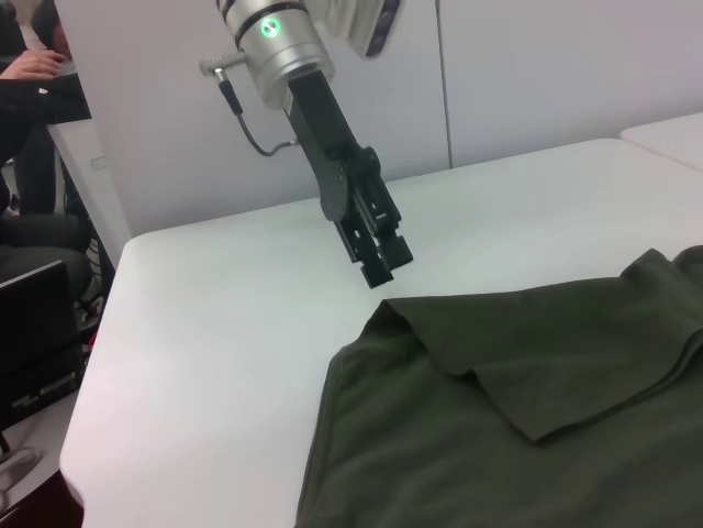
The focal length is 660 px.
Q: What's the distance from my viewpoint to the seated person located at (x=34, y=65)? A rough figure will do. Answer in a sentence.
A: The camera sees the seated person located at (x=34, y=65) at a depth of 163 cm.
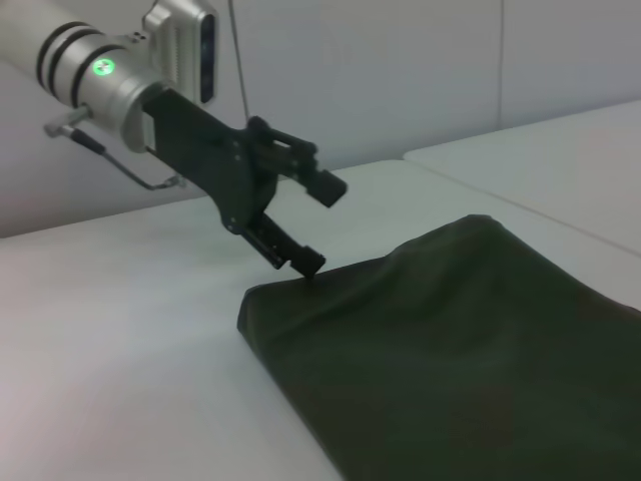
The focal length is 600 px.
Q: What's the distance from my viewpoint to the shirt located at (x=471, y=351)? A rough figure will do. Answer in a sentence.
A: The camera sees the shirt located at (x=471, y=351) at a depth of 39 cm.
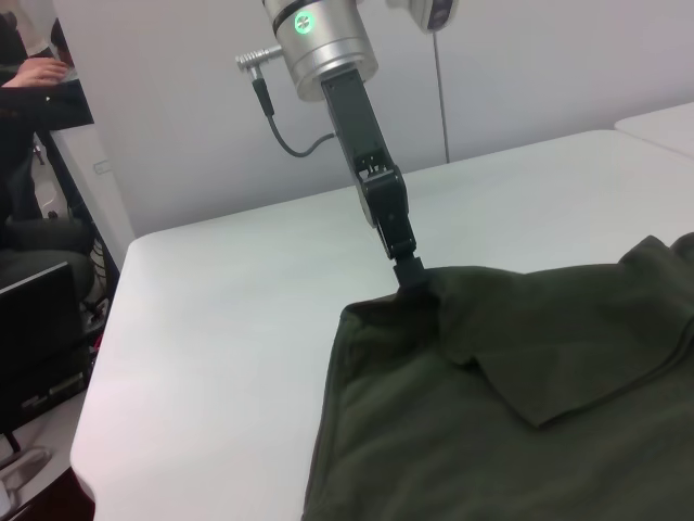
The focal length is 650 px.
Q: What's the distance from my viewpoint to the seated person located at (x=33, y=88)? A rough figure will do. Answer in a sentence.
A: The camera sees the seated person located at (x=33, y=88) at a depth of 163 cm.
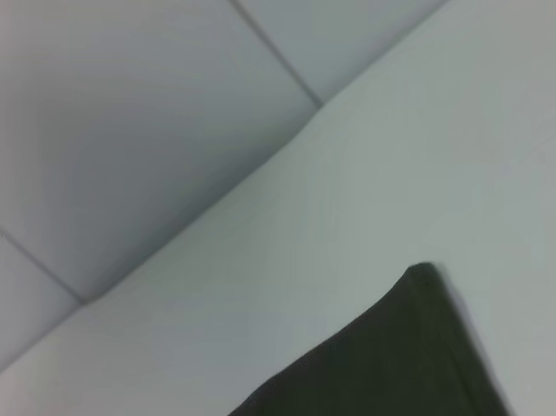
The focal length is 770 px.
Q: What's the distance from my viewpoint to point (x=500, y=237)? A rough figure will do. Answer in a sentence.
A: The camera sees point (x=500, y=237) at a depth of 46 cm.
